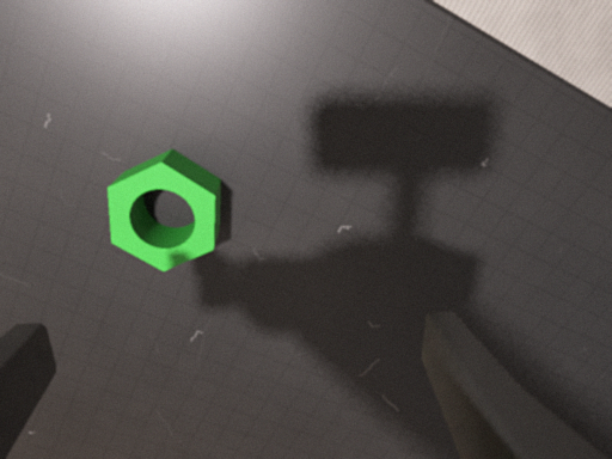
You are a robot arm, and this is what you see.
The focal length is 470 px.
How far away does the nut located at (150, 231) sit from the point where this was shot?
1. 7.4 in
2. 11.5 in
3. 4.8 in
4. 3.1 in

1

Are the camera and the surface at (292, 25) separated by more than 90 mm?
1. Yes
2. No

1

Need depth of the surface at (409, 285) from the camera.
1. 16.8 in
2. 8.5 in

2

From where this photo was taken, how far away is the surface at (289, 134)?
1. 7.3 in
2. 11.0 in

1

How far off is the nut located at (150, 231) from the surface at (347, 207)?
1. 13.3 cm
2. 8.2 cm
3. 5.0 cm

2

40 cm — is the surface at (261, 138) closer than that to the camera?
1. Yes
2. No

1

